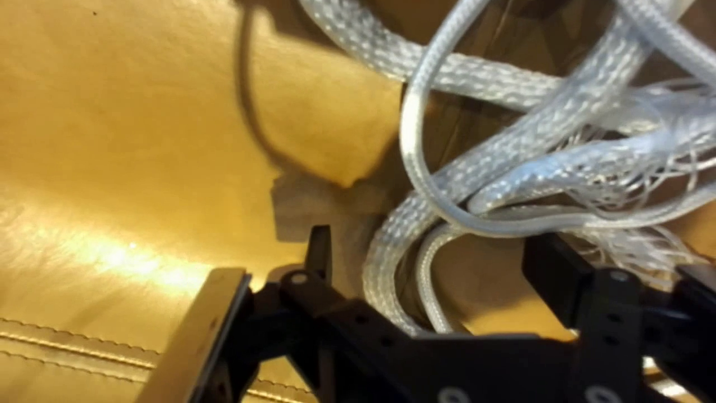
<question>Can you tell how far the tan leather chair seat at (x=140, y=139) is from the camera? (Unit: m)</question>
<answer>0.162 m</answer>
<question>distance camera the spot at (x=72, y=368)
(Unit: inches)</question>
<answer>7.0 in</answer>
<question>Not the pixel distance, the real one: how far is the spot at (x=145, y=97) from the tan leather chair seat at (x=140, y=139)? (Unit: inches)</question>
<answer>0.7 in</answer>
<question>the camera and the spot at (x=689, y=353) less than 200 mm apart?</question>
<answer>yes</answer>
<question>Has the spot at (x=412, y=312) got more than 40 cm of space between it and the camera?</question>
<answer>no</answer>
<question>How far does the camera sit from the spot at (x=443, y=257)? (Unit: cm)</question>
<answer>17.6 cm</answer>
